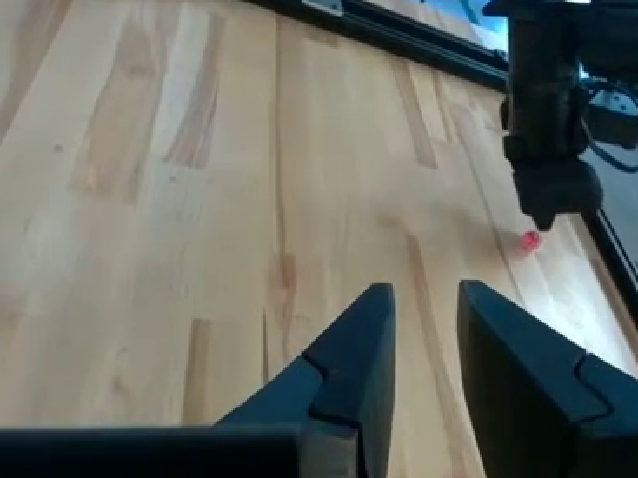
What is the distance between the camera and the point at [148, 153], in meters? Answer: Looks like 0.427 meters.
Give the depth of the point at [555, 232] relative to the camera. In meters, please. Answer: 0.563 meters, roughly.
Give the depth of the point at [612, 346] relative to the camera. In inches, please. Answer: Roughly 18.8 inches from the viewpoint.
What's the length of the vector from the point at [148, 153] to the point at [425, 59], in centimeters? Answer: Roughly 40.4 centimeters.
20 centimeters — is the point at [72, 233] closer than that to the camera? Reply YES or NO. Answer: NO.
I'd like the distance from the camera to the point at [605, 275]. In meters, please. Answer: 0.545 meters or so.
